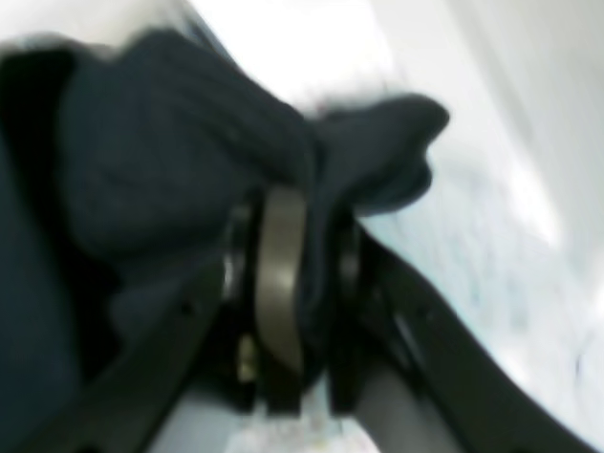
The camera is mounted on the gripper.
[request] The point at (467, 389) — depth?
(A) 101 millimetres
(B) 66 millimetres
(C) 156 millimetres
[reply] (B) 66 millimetres
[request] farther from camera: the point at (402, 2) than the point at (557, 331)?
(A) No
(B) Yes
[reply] (B) Yes
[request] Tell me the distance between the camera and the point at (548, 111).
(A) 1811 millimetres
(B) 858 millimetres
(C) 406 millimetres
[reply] (C) 406 millimetres
